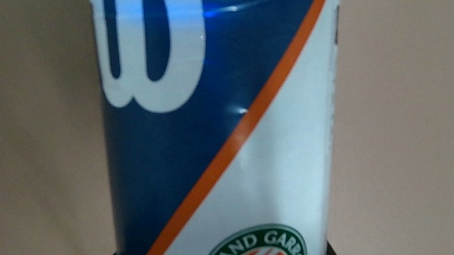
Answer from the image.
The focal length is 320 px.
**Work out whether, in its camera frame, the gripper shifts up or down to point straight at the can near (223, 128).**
up

